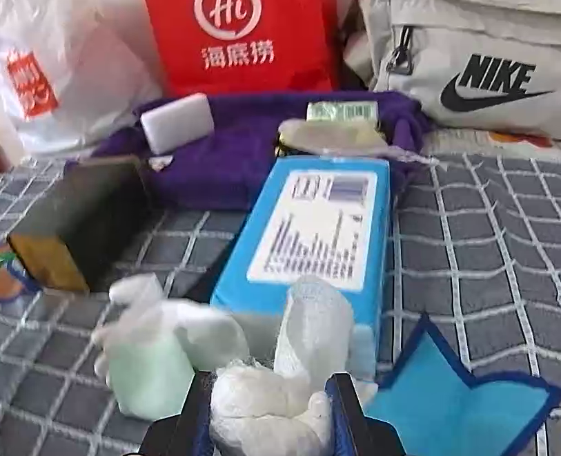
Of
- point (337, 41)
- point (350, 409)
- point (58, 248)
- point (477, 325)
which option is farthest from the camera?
point (337, 41)

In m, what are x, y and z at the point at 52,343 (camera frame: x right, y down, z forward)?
(-0.174, 0.084, 0.280)

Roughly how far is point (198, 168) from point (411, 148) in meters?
0.221

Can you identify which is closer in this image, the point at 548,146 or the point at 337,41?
the point at 548,146

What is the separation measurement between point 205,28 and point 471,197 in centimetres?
37.4

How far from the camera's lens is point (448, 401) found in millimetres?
208

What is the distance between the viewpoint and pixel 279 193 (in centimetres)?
29.5

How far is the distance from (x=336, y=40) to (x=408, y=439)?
0.475 m

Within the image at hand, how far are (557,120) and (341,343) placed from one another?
478 mm

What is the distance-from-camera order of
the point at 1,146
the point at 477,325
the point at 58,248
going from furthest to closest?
the point at 1,146
the point at 58,248
the point at 477,325

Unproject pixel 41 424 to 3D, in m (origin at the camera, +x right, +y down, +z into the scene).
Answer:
(-0.158, 0.125, 0.225)

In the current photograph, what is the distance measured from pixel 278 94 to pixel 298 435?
477mm

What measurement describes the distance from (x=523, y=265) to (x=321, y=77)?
13.41 inches

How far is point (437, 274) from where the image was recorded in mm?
291

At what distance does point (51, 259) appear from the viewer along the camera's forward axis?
30.6 centimetres

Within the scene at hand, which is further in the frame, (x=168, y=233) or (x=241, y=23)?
(x=241, y=23)

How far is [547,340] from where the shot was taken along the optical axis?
22.0cm

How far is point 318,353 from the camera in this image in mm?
120

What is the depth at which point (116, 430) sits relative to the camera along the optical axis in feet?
0.721

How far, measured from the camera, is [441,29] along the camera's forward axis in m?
0.430

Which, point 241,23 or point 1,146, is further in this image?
point 1,146

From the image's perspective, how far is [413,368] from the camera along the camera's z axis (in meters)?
0.233

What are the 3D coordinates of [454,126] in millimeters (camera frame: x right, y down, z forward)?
(211, -128, 480)
